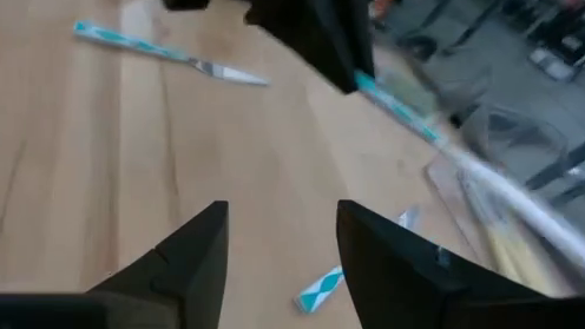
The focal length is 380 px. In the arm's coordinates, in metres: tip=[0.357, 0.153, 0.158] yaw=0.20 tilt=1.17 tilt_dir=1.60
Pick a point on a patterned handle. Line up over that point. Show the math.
Patterned handle: pixel (86, 30)
Spot straight below the gripper: below the picture
Error right in the picture ≈ -0.126 m
Error up in the picture ≈ 0.310 m
Picture right, in the arm's axes = (cos(yaw), sin(yaw)) = (cos(0.20), sin(0.20)) = (0.980, 0.199)
Picture up, in the arm's axes = (-sin(yaw), cos(yaw)) = (-0.199, 0.980)
Move = error right · picture right + error up · picture up = -0.126 · (0.980, 0.199) + 0.310 · (-0.199, 0.980) = (-0.185, 0.279) m
Target = tip + move = (0.357, 0.153) + (-0.185, 0.279) = (0.172, 0.432) m
Distance to move = √((-0.185)² + 0.279²) = 0.335 m
Already lined up (within 0.02 m)? 0.335 ≥ 0.02, so no
